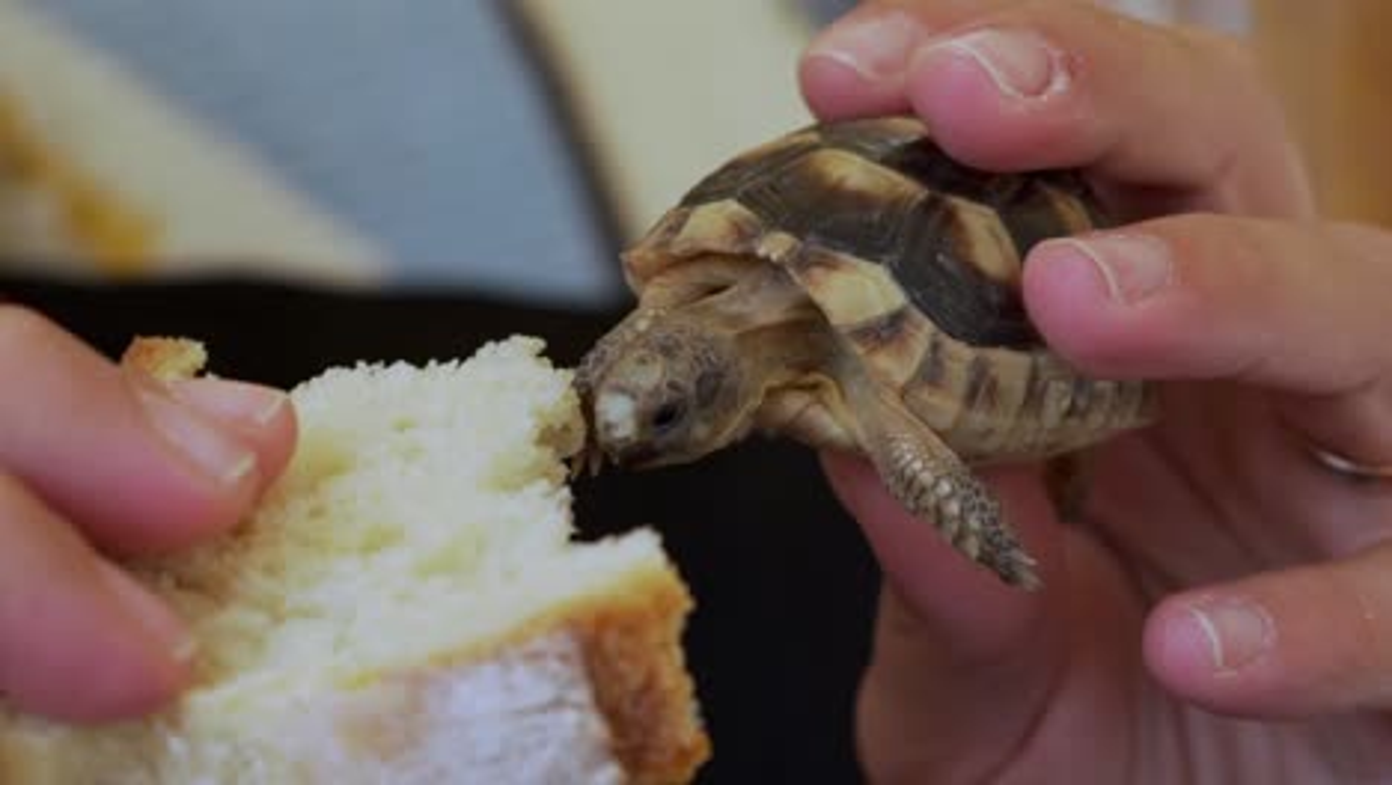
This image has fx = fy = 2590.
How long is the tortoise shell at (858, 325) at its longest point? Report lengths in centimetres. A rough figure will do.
5 centimeters
